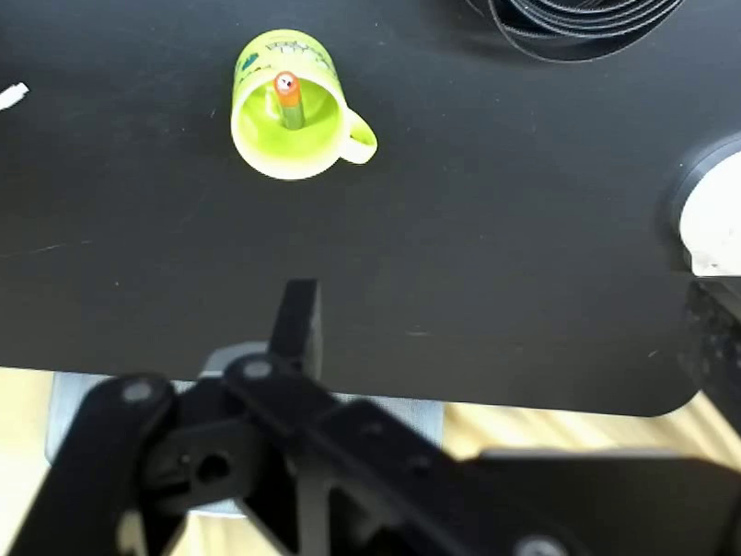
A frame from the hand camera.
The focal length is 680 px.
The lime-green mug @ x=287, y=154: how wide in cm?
I'd put it at 9.0 centimeters.
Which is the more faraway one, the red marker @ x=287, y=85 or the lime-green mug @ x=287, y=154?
Probably the lime-green mug.
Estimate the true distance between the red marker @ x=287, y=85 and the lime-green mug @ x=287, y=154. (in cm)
I get 9.2 centimeters.
